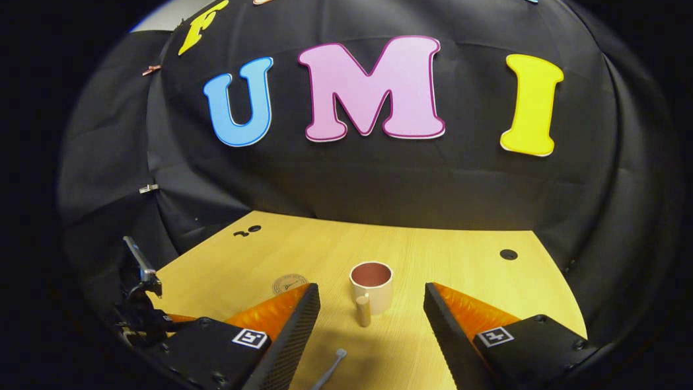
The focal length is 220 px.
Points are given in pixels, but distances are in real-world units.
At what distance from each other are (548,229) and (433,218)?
42.9 centimetres

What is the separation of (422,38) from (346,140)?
36.1cm

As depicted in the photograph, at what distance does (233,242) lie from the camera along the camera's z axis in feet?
2.156

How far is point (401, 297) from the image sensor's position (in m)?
0.367

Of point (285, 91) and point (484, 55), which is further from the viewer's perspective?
point (285, 91)

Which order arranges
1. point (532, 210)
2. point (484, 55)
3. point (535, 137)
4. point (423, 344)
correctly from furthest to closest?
1. point (532, 210)
2. point (535, 137)
3. point (484, 55)
4. point (423, 344)

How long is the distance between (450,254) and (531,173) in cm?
33.9

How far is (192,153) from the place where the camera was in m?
0.661

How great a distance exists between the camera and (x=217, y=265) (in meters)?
0.523

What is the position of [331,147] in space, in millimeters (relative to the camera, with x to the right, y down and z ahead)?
(-40, -145, 554)

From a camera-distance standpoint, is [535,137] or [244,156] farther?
[244,156]

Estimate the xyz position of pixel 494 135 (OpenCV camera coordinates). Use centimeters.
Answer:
(35.3, -16.5, 40.2)

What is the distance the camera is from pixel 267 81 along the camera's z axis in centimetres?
49.3

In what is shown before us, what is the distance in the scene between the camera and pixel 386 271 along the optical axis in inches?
13.75

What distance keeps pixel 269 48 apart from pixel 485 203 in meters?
0.802

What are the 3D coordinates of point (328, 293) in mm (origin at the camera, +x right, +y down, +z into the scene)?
(-44, 239, 409)

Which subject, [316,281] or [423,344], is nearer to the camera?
[423,344]

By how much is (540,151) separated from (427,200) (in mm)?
367

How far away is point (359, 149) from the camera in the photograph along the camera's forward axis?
0.534 metres

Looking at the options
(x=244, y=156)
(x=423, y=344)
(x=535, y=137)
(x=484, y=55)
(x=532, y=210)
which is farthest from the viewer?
(x=244, y=156)

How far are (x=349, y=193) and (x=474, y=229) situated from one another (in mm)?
410

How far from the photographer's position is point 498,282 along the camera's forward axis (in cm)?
32.9

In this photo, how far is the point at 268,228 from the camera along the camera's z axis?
2.444 feet
